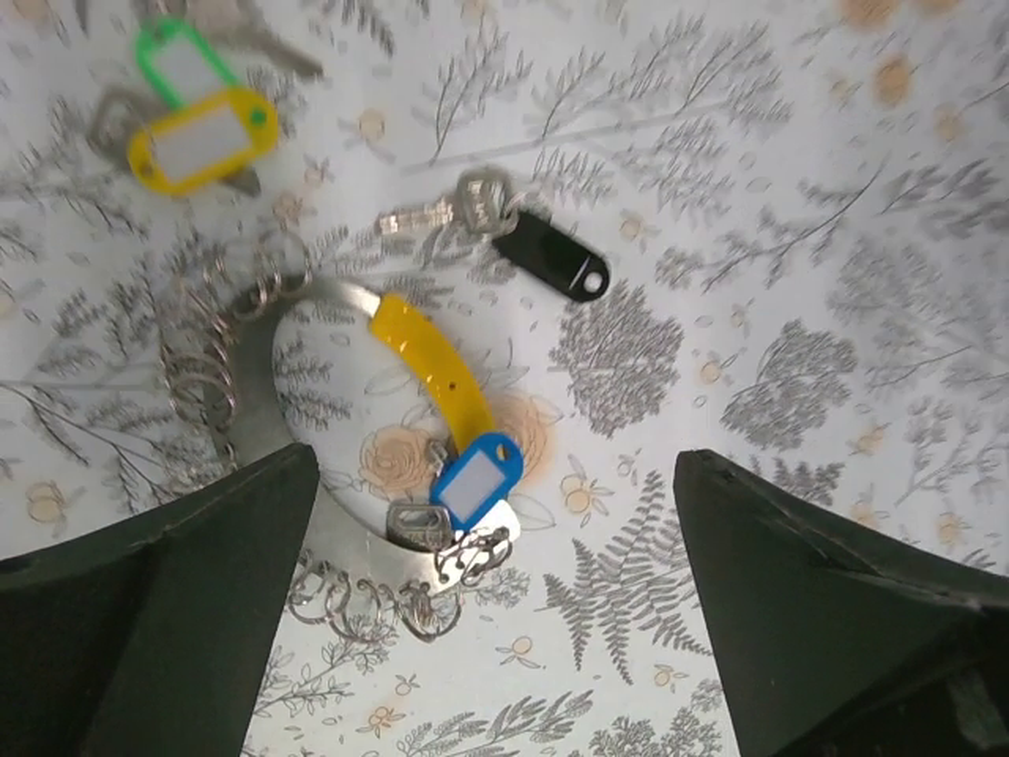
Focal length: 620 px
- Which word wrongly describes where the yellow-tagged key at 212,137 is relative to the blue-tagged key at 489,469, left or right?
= right
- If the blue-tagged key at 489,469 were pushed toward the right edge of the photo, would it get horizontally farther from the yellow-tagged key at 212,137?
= yes
